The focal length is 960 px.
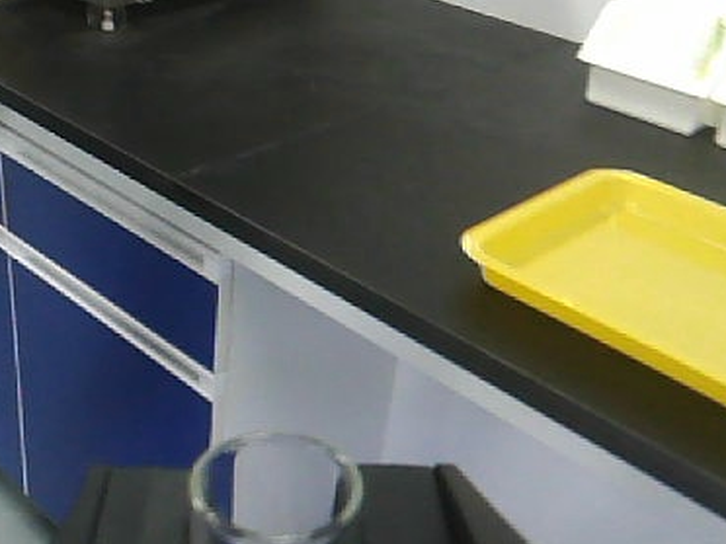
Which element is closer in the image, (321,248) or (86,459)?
(321,248)

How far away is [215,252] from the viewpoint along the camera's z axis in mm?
925

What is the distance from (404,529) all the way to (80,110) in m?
0.969

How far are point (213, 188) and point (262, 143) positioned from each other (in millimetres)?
117

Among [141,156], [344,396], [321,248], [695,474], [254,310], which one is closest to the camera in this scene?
[695,474]

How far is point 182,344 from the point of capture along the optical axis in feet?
3.320

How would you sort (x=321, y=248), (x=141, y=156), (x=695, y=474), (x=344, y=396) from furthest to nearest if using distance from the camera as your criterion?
(x=344, y=396), (x=141, y=156), (x=321, y=248), (x=695, y=474)

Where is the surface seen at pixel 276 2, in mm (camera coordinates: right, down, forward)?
(-128, -399, 1425)

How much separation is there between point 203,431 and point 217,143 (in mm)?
316

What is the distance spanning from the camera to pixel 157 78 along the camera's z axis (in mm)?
1105

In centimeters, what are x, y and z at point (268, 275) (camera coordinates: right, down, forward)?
(-8.4, 0.4, 85.4)

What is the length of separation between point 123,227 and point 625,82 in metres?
0.594

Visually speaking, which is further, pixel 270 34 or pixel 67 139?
pixel 270 34

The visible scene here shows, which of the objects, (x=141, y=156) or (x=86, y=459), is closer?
(x=141, y=156)

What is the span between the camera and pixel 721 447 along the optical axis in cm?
65.5

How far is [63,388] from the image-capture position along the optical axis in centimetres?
123.3

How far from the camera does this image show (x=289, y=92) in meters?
1.114

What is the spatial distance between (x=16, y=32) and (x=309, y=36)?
38.3 cm

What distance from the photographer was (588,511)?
3.857 feet

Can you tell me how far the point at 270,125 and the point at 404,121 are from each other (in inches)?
6.06

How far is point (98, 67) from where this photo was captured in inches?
43.92

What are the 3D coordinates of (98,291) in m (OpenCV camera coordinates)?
(-0.304, 0.023, 1.089)

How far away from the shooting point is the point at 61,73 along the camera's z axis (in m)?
1.091
